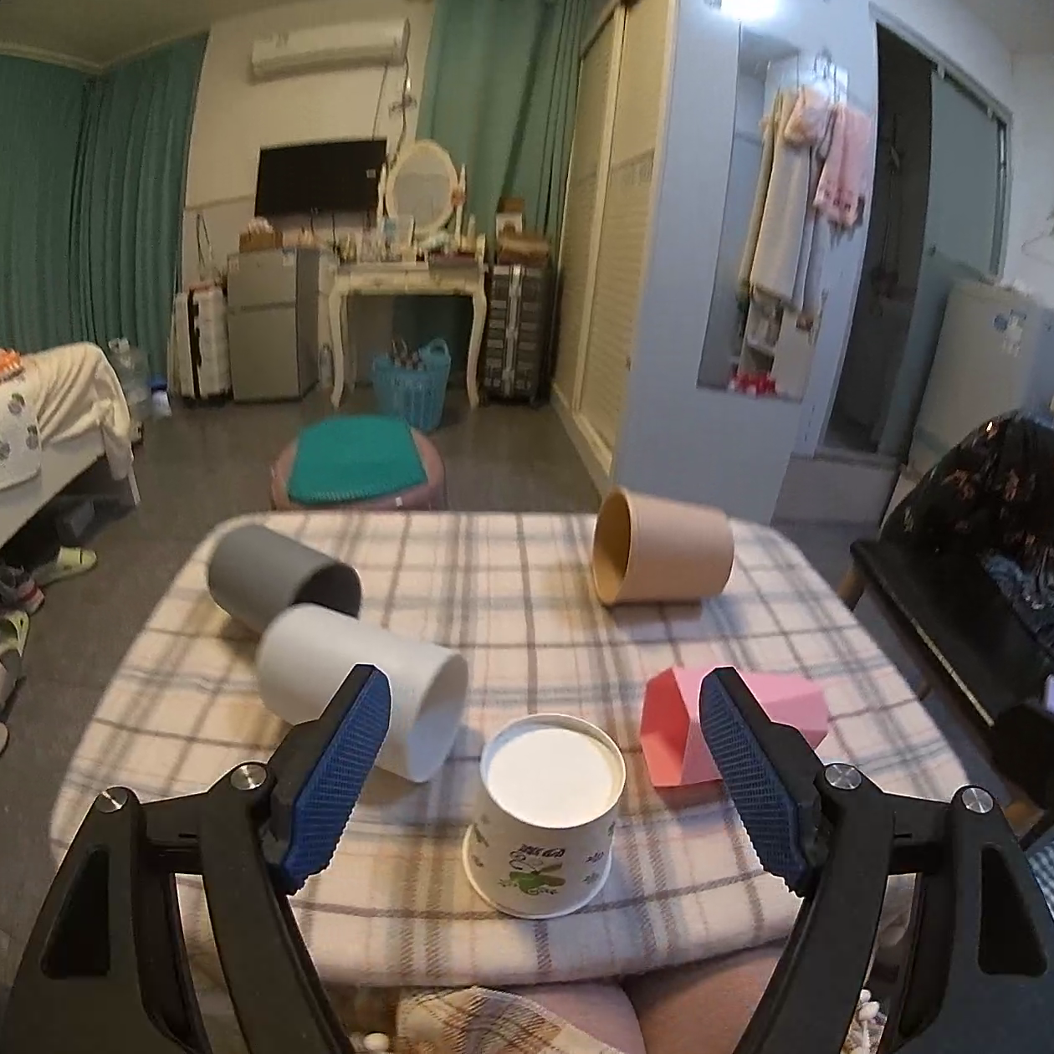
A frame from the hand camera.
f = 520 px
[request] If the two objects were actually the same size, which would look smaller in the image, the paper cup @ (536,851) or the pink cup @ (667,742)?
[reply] The pink cup
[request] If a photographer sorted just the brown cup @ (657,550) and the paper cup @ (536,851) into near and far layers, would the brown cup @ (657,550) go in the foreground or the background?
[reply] The background
